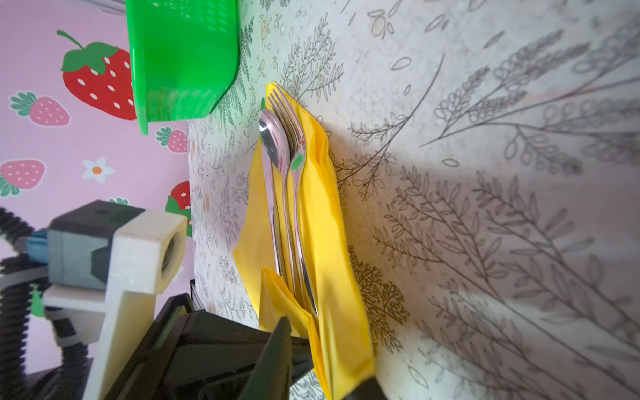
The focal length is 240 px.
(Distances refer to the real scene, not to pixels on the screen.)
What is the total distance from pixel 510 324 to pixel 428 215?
39mm

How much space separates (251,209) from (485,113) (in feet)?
0.708

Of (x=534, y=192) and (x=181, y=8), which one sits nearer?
(x=534, y=192)

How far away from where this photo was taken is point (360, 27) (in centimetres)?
11.6

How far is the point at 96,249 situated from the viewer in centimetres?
9.6

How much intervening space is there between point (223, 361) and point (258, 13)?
259 millimetres

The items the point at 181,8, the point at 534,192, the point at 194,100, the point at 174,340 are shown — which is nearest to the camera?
the point at 534,192

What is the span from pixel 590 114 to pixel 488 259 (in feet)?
0.142

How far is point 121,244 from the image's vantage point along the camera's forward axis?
9.8 centimetres

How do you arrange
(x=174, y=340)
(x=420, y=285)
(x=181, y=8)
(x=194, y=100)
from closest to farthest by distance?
(x=420, y=285)
(x=174, y=340)
(x=181, y=8)
(x=194, y=100)

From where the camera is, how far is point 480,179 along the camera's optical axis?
7.8 cm

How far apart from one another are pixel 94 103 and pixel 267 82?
2.167ft

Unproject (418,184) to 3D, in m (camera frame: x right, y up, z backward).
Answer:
(0.039, 0.006, -0.096)

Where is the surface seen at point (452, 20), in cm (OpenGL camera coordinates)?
(4.6, 5.8, -8.2)

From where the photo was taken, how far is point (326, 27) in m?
0.136

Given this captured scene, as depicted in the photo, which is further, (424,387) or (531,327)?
(424,387)

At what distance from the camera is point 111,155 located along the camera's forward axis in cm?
59.7

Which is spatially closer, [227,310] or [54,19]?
[227,310]

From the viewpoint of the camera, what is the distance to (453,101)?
0.084 m

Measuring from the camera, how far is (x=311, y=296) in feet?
0.498

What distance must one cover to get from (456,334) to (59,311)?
0.177 m

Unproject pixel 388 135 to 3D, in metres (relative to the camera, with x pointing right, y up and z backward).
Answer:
(0.031, 0.027, -0.106)

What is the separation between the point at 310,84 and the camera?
15.2 cm
